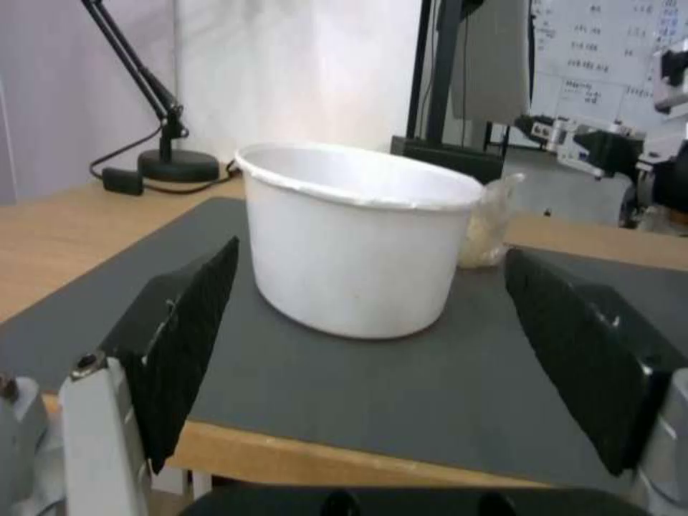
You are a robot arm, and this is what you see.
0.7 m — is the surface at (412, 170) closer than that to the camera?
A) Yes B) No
A) Yes
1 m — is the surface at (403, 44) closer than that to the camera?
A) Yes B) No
A) Yes
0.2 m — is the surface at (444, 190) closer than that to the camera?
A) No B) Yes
A) No
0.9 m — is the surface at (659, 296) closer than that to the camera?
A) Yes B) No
A) Yes
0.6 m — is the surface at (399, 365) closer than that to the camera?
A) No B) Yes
B) Yes
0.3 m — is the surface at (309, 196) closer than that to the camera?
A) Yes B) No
A) Yes
